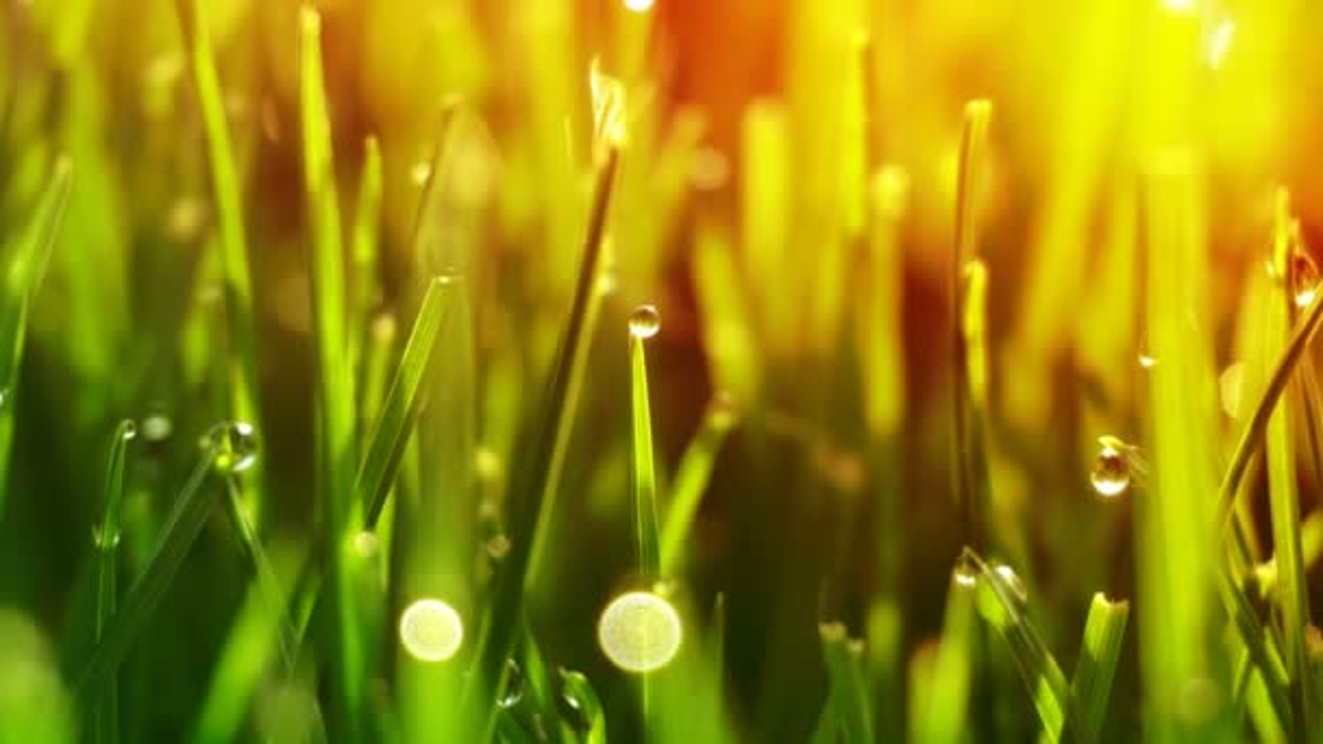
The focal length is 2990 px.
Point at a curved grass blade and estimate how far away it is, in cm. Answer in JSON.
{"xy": [331, 379], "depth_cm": 21.8}
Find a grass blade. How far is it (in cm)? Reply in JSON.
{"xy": [547, 442], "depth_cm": 20.0}
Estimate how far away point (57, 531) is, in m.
0.257
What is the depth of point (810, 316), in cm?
28.6
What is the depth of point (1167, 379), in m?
0.203
